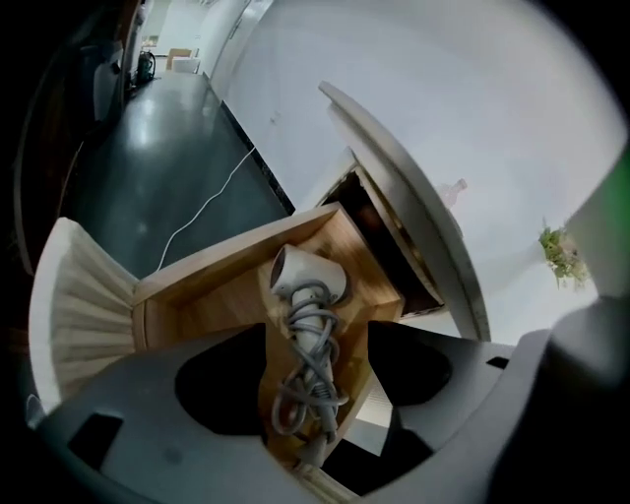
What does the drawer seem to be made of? The drawer seems to be made of light-coloured wood, at least on the inside.
Compute the depth difference, the point at (283, 203) minus the white hair dryer near (304, 278). Use m. Return JSON. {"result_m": 0.842}
Which is nearest the camera out of the open wooden drawer near (212, 296) and the point at (323, 167)? Return JSON. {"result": "open wooden drawer near (212, 296)"}
Does the spot near (413, 197) sit beyond the 0.03 m mark from the camera? Return JSON. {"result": true}
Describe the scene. A wrist or gripper camera looks down into a pulled-out wooden drawer holding a white hair dryer with its grey cord wrapped around it. The drawer belongs to a pale piece of furniture beside a white wall, with some green leaves to the right. A dark, shiny floor with a thin white cable on it stretches away at the upper left.
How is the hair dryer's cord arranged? The cord is loosely wound around the handle.
